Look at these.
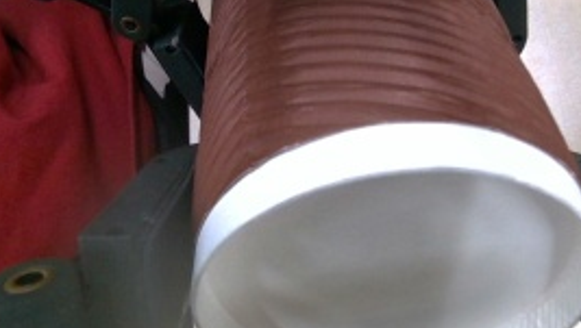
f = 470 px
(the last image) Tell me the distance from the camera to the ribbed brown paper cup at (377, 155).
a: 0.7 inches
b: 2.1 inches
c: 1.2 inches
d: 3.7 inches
b
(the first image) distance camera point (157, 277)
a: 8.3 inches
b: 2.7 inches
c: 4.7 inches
b
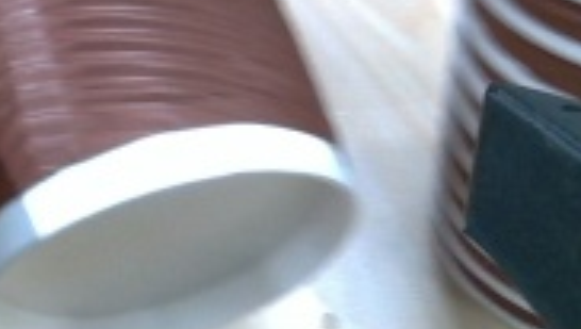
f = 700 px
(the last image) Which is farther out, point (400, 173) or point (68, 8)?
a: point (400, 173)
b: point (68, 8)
a
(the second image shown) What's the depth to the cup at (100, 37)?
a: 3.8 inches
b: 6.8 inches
a
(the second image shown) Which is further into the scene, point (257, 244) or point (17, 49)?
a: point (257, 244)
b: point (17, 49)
a
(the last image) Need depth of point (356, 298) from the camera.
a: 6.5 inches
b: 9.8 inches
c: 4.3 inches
b
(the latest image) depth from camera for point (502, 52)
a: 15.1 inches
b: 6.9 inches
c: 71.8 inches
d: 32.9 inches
b
